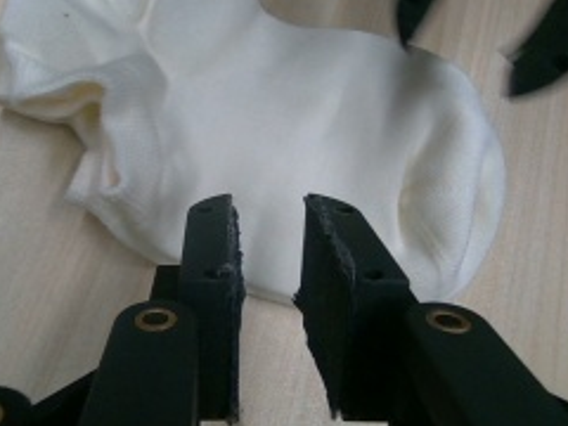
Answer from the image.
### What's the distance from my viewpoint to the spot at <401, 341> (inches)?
2.8 in.

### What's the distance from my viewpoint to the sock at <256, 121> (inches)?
6.1 in.

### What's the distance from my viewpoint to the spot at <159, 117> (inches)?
5.7 in.

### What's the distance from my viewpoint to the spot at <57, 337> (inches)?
5.0 in.

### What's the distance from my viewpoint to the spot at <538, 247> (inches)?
6.8 in.

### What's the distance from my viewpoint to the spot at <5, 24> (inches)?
5.0 in.

